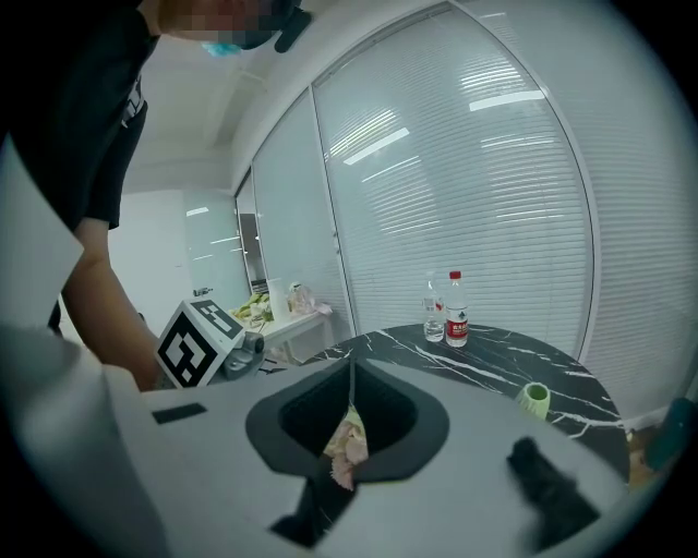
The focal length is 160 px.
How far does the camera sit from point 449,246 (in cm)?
57.6

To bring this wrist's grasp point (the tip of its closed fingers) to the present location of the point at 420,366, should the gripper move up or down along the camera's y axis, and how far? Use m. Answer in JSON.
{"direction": "down", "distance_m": 0.182}

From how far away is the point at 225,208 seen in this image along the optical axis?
2.018 meters

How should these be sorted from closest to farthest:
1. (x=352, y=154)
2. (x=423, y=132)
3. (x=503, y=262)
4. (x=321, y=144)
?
(x=503, y=262) < (x=423, y=132) < (x=352, y=154) < (x=321, y=144)

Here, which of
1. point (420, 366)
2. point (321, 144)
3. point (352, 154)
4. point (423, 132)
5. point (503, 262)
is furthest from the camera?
point (321, 144)

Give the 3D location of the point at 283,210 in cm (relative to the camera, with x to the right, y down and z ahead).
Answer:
(-56.4, -56.6, 123.9)

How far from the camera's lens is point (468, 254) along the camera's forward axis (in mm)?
536

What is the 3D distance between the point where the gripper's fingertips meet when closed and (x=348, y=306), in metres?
0.876

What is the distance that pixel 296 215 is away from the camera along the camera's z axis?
113.9 cm

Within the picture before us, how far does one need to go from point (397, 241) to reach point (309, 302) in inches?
27.09

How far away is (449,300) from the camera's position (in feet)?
1.424

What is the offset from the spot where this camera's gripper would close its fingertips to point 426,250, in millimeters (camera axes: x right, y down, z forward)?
(319, -175, 533)

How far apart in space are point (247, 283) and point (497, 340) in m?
2.792

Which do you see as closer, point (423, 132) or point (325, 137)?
point (423, 132)

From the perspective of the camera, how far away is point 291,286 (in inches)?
41.56

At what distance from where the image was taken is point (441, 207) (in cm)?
56.2

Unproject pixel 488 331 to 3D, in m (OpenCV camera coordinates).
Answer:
(0.473, 0.182, 0.459)

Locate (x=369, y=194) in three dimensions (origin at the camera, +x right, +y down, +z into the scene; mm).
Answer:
(86, -415, 747)

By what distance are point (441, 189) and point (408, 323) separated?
1.982ft

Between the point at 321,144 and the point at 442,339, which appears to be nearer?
the point at 442,339

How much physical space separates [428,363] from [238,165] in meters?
2.928

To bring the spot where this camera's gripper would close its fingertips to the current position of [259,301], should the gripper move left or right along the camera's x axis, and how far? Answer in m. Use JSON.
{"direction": "left", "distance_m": 0.736}

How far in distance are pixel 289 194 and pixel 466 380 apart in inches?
56.59

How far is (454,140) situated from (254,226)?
205.2 centimetres

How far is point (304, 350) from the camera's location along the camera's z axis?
1.472 meters

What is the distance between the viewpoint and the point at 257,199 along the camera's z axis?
151.9 cm

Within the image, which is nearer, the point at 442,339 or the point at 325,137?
the point at 442,339
